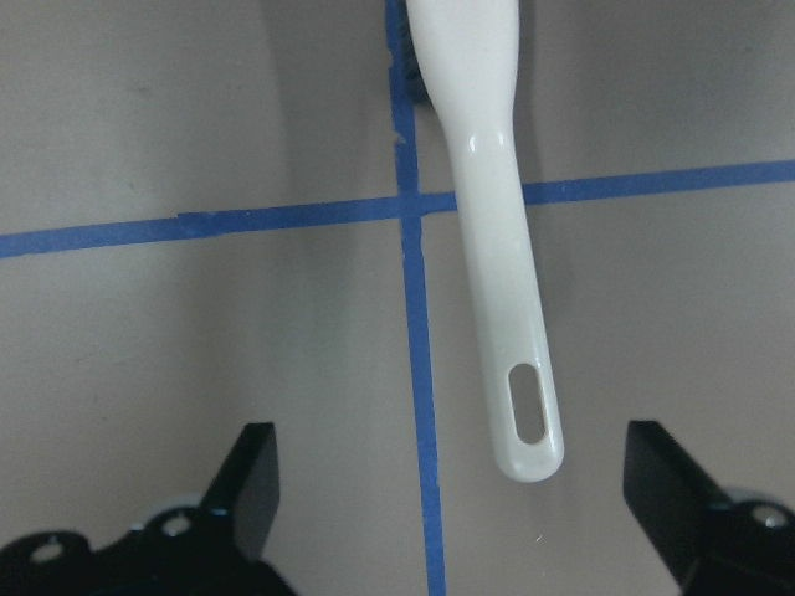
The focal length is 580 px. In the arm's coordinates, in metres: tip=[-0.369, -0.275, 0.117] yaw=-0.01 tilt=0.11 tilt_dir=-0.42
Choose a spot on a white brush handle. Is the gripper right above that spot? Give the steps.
White brush handle: pixel (465, 37)
Going straight down, the gripper lands at: (410, 315)
Error right in the picture: about 0.015 m
Error up in the picture: about 0.112 m
Picture right, in the arm's axes = (cos(yaw), sin(yaw)) = (cos(-0.01), sin(-0.01)) = (1.000, -0.010)
Picture up, in the arm's axes = (-sin(yaw), cos(yaw)) = (0.010, 1.000)
Move = error right * picture right + error up * picture up = 0.015 * (1.000, -0.010) + 0.112 * (0.010, 1.000) = (0.016, 0.112) m
Goal = tip + move = (-0.369, -0.275) + (0.016, 0.112) = (-0.353, -0.163) m
Distance to move = sqrt(0.016^2 + 0.112^2) = 0.113 m
Lined up (within 0.02 m)? 0.113 >= 0.02, so no
